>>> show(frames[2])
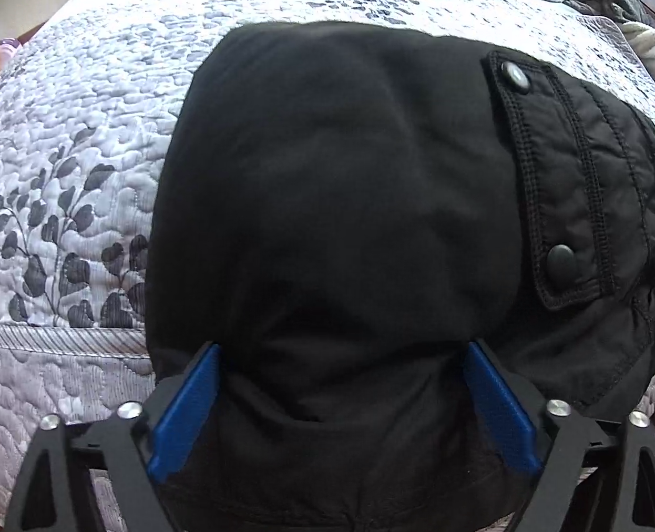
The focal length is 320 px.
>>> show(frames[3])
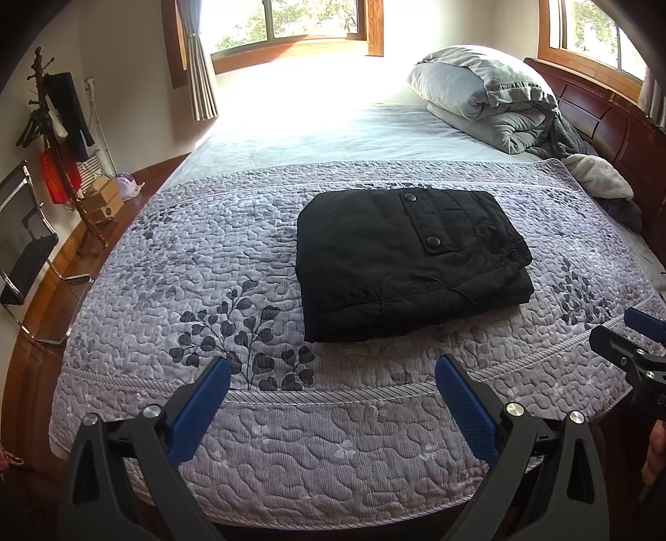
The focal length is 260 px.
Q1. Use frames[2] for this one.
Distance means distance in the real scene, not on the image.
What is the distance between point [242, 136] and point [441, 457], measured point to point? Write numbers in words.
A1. Fourteen centimetres

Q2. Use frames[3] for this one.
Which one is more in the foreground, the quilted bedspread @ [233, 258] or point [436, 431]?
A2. Point [436, 431]

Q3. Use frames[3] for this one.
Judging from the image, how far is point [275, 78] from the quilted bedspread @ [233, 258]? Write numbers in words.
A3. One hundred sixty-five centimetres

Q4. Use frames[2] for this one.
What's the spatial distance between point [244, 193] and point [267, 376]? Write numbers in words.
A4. Six centimetres

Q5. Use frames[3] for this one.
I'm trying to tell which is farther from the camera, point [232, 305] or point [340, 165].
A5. Point [340, 165]

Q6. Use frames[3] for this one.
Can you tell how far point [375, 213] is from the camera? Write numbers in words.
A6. Thirty-four centimetres

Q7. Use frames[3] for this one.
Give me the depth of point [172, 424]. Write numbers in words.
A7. Six centimetres

